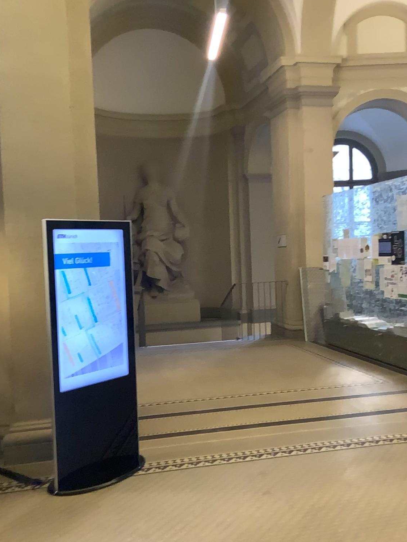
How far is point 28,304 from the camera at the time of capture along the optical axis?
4.41m

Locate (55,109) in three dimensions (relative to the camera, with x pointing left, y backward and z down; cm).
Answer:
(116, -450, -126)

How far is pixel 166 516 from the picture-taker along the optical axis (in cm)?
339

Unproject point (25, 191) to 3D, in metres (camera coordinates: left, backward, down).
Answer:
(1.37, -4.42, -0.62)

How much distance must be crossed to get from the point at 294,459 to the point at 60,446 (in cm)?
169

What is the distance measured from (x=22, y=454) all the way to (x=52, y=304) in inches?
52.0

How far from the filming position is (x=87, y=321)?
4.09m

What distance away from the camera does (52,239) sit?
3.83m

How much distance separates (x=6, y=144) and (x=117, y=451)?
2.45 m

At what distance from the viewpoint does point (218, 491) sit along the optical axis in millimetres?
3700

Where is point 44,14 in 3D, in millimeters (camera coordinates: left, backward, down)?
(1229, -4441, -1982)

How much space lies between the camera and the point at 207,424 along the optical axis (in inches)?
196

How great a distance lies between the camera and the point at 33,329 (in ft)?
14.6

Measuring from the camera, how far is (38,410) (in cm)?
452

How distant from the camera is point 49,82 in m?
4.47
